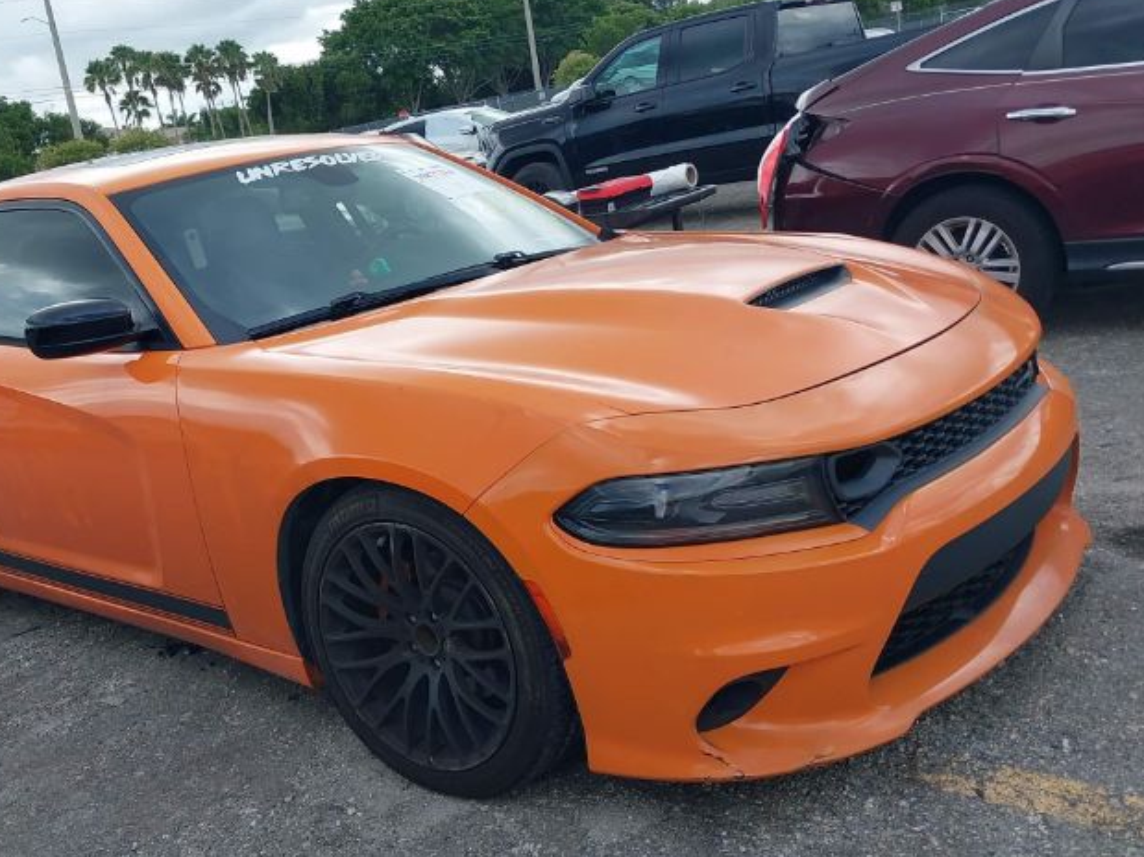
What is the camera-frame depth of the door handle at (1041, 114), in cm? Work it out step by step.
Edge pixels: (1005, 117), (1077, 113)
Real size parallel to the image plane ≈ 30.4 cm
Size in the image = sqrt((1077 - 1005)^2 + (117 - 113)^2) = 72 px
Focal length ≈ 1270 px
Depth = focal length * real size / size in the image = 1270 * 30.4 / 72 = 536.2 cm
